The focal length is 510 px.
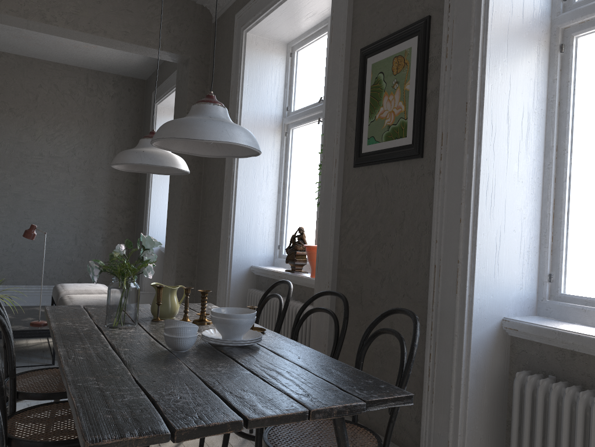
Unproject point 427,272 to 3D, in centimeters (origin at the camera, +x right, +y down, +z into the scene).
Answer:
(45, 20, 215)

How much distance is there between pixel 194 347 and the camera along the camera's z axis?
195cm

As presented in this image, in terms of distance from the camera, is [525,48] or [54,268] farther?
[54,268]

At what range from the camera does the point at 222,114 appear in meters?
1.75

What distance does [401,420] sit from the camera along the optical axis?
2.23m

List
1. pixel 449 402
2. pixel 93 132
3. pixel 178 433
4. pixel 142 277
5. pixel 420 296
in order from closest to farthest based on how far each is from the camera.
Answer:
1. pixel 178 433
2. pixel 449 402
3. pixel 420 296
4. pixel 142 277
5. pixel 93 132

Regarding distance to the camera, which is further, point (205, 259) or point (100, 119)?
point (100, 119)

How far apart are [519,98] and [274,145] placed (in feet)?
8.26

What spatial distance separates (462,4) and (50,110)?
21.3ft

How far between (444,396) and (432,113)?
3.76 ft

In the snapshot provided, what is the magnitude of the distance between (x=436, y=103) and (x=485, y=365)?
42.2 inches

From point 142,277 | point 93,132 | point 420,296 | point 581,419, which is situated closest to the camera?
point 581,419

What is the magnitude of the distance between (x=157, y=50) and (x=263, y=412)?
420 cm

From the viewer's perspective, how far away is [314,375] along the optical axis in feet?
5.50

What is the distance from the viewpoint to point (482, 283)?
76.5 inches

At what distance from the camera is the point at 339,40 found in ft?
9.28

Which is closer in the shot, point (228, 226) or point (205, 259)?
point (228, 226)

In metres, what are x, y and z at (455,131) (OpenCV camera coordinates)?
(0.53, -0.36, 2.02)

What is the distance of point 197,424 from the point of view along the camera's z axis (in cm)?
119

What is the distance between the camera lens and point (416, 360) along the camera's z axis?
2171 mm

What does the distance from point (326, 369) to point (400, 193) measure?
93cm

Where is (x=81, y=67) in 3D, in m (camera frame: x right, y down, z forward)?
(-3.29, -2.16, 7.12)

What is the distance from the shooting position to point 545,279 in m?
2.08
